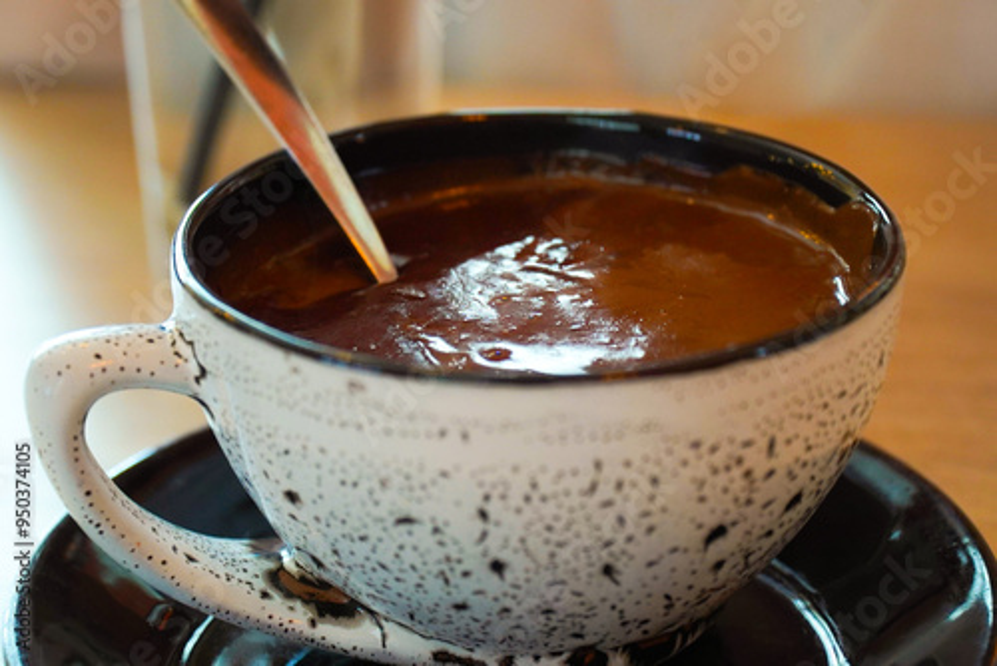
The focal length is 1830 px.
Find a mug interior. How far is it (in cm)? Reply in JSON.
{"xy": [527, 154], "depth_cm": 29.7}
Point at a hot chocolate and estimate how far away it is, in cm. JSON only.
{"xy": [543, 276], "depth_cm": 26.1}
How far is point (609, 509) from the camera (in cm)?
20.8
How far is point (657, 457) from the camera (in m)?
0.206
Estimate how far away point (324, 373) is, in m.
0.207
